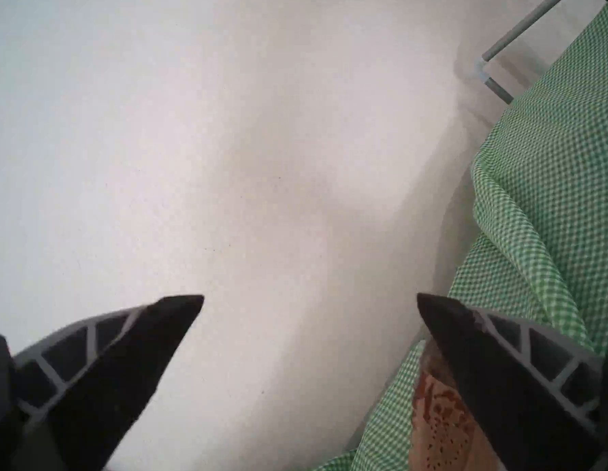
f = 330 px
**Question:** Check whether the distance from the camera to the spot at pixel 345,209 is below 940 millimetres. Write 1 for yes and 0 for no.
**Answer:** 1

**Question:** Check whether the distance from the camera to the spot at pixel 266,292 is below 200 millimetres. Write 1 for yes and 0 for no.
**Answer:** 0

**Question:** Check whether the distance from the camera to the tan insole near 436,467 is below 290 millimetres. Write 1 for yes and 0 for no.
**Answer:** 1

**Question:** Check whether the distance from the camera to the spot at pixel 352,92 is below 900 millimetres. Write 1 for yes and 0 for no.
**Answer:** 1

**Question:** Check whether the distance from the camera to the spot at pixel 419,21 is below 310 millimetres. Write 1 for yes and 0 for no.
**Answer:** 0

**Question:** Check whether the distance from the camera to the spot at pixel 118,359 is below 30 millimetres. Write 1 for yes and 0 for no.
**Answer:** 0

